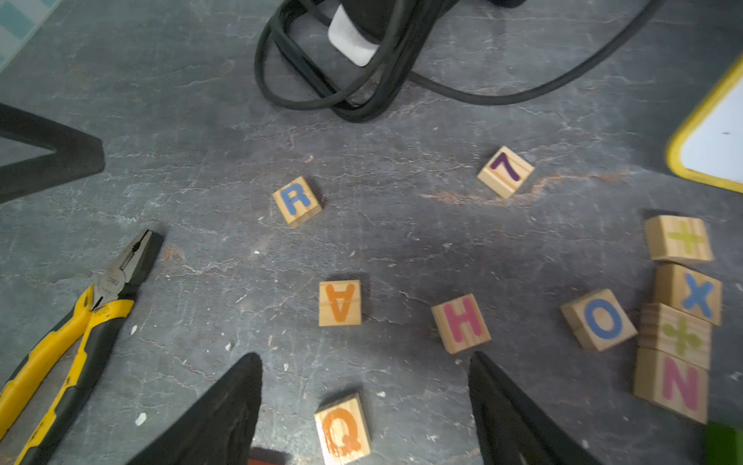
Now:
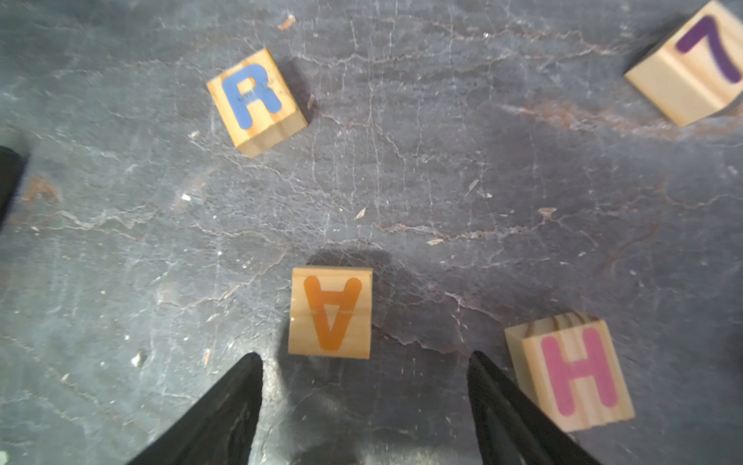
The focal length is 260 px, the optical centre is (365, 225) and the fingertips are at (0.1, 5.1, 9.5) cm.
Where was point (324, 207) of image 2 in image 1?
[332, 252]
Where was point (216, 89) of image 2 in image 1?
[277, 196]
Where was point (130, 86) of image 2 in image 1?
[224, 195]
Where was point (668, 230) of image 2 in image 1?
[507, 250]
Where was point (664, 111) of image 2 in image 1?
[497, 193]
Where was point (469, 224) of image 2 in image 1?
[409, 254]
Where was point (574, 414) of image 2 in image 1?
[462, 341]
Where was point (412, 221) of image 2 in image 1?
[379, 255]
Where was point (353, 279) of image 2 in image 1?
[350, 284]
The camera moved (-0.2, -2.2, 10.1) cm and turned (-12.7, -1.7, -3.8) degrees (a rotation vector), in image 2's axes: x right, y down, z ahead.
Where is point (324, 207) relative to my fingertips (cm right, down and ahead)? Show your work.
In image 1: (332, 252)
Lens distortion: small, but non-square pixels can throw off triangulation
Estimated depth: about 11.5 cm
Right of the camera = (x - centre x) * depth / focal length = (324 - 365) * 11.5 / 260 = -1.8 cm
Down from the camera = (y - centre y) * depth / focal length = (207 - 225) * 11.5 / 260 = -0.8 cm
From the fingertips = (right, down, depth) - fingertips = (-1.8, -0.8, 11.5) - (0.1, 5.1, 9.5) = (-1.9, -5.9, 2.0) cm
Between the fingers? no
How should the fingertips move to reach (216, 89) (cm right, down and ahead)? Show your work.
In image 1: (277, 196)
Lens distortion: small
With the camera's turn undone = (277, 196) rotated by (12.7, 1.7, 3.8) degrees = (285, 130)
Shift in x = 285 - 216 = 69 px
Pixels from centre = 285 - 365 = -80 px
Depth = (focal length * move right - pixels from centre * move ahead) / shift = (260 * (-0.2) - (-80) * 10.1) / 69 = (-52 - (-808)) / 69 = 756 / 69 = 11.0 cm
Right of the camera: about -6.3 cm
Down from the camera: about -5.4 cm
From the fingertips = (right, down, depth) - fingertips = (-6.3, -5.4, 11.0) - (0.1, 5.1, 9.5) = (-6.4, -10.5, 1.5) cm
Between the fingers? no
